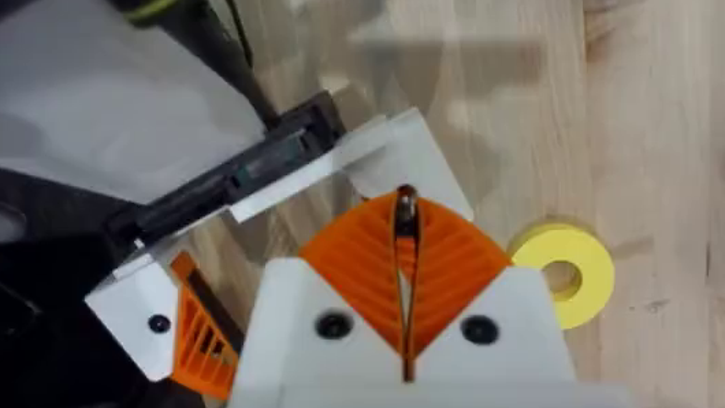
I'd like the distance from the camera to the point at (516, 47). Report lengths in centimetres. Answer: Around 36.3 centimetres.
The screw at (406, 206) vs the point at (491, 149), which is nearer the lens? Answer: The screw at (406, 206), it seems.
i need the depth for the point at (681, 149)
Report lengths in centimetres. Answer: Depth: 37.7 centimetres.
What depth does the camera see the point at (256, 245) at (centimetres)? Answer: Around 41.9 centimetres.
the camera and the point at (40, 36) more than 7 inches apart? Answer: no
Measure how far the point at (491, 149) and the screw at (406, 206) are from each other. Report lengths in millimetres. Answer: Roughly 242 millimetres in a straight line.
